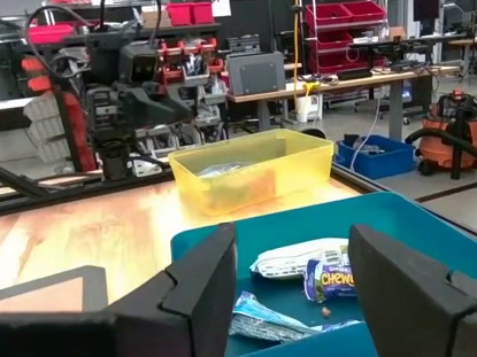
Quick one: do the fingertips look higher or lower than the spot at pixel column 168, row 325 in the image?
In the image, the fingertips appear higher than the spot at pixel column 168, row 325.

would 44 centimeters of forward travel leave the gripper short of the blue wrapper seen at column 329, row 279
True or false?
False.

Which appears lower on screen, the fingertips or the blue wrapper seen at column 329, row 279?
The blue wrapper seen at column 329, row 279 is lower in the camera image.

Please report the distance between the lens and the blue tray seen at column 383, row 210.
43.4 centimeters or so.

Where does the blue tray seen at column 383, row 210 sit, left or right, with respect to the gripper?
My answer: right.

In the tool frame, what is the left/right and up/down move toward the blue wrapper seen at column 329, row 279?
Shift 5.9 centimeters right and 17.0 centimeters down.

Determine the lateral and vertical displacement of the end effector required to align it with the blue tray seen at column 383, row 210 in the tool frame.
Shift 13.5 centimeters right and 13.7 centimeters down.

